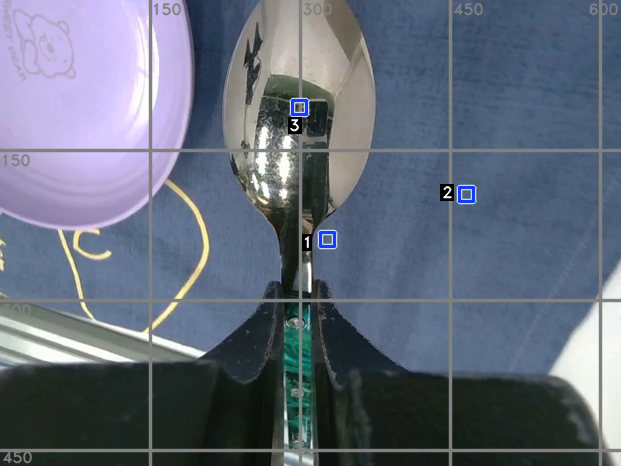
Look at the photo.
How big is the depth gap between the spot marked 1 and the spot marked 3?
About 10.8 centimetres.
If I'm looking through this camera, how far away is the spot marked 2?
Roughly 19.1 centimetres from the viewpoint.
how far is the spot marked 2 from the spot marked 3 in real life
Roughly 11.5 centimetres in a straight line.
